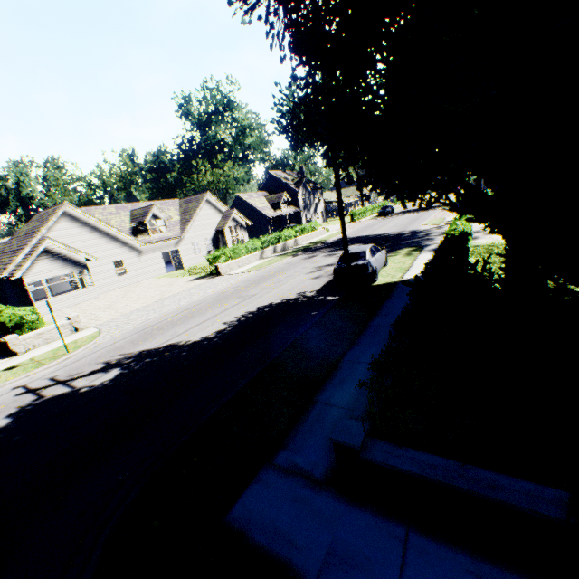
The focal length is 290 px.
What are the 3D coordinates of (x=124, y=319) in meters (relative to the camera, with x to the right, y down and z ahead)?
(-8.96, 1.65, 15.72)

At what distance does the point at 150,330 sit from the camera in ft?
43.6

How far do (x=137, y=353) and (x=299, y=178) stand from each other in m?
49.4

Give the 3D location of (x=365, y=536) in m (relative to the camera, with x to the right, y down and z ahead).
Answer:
(0.96, 3.13, 3.68)

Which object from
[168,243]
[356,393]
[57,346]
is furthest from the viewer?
[168,243]

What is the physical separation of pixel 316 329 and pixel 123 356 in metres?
7.34

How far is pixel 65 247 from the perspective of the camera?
21641 mm

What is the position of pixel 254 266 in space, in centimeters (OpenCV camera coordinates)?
(-293, -194, 2433)

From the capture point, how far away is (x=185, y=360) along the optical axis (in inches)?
380

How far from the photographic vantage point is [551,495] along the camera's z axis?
10.0 feet

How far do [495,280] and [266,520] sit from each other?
5279 millimetres

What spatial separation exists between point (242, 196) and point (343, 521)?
47240 mm

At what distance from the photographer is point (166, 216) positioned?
30172mm

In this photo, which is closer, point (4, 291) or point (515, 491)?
point (515, 491)

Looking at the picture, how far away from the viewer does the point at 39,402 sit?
8.74 metres

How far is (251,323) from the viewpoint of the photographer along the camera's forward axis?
11.9 metres

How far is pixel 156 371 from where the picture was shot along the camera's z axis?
9.30 m

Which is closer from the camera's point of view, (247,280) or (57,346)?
(57,346)

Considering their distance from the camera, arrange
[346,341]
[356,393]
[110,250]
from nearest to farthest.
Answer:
[356,393], [346,341], [110,250]

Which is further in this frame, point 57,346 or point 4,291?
point 4,291

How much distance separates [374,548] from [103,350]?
39.7 ft

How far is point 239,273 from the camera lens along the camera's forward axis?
22656 millimetres

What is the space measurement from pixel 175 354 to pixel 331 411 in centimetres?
655
